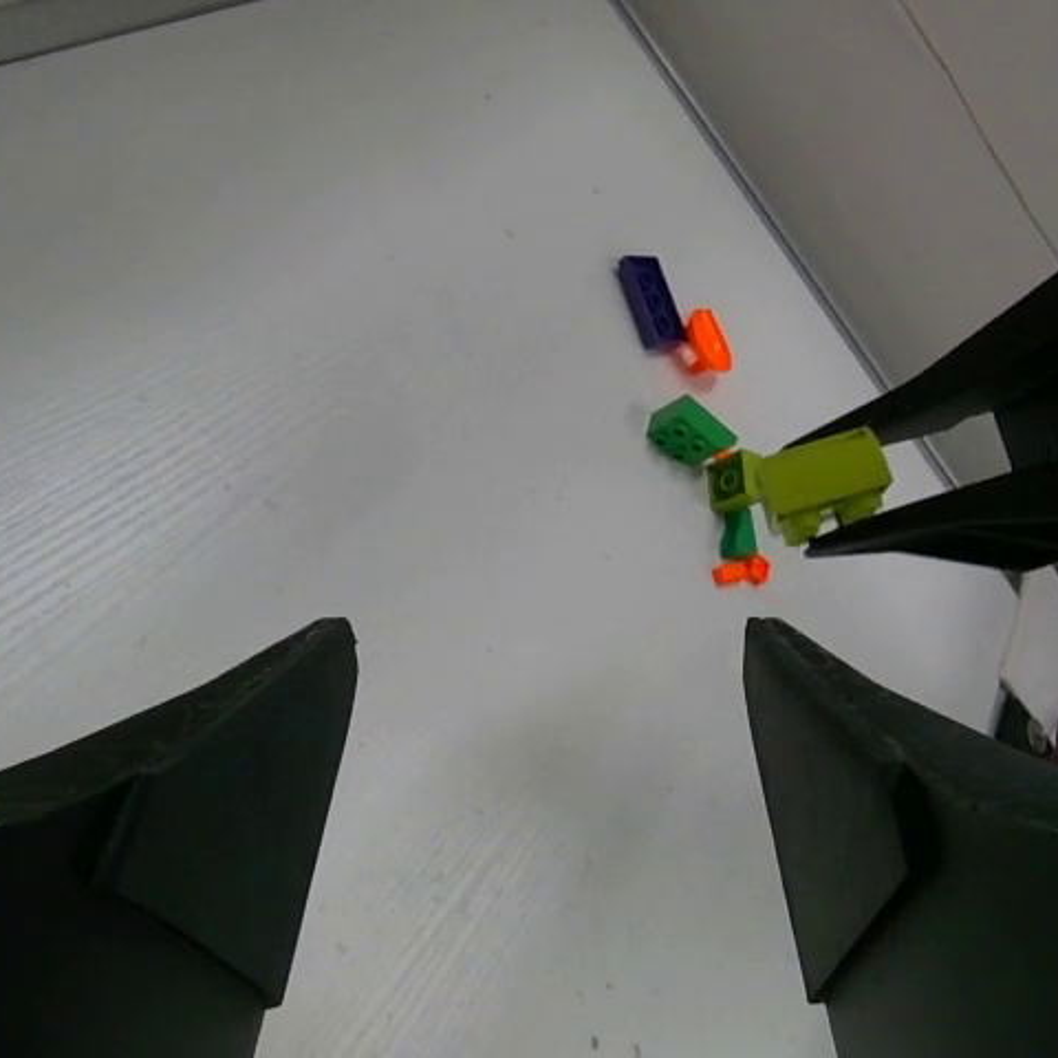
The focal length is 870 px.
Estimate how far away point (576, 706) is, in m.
0.444
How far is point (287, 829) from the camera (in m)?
0.115
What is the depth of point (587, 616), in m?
0.466
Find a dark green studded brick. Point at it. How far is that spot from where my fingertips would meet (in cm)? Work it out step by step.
Where the fingertips would meet: at (543, 635), depth ≈ 14.9 cm
Dark green studded brick: at (686, 430), depth ≈ 52.4 cm
Forward = object depth - fingertip depth = 52.4 - 14.9 = 37.5 cm
Right of the fingertips ≈ 7.2 cm
Down from the fingertips ≈ -8.3 cm
Total distance = sqrt(forward^2 + right^2 + down^2) = sqrt(37.5^2 + 7.2^2 + (-8.3)^2) = 39.1 cm
